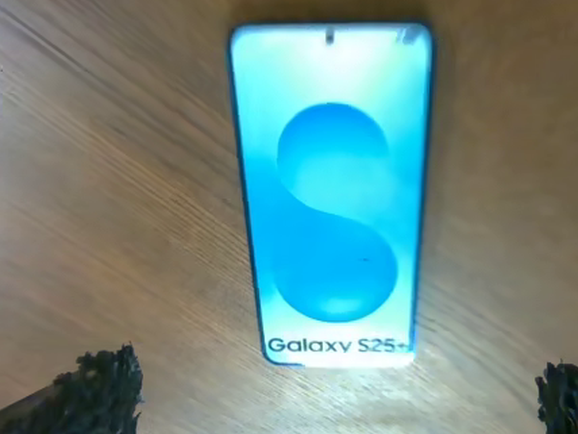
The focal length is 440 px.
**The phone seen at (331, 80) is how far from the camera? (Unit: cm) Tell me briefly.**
The phone seen at (331, 80) is at a depth of 16.2 centimetres.

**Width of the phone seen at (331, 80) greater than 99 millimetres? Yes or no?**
No.

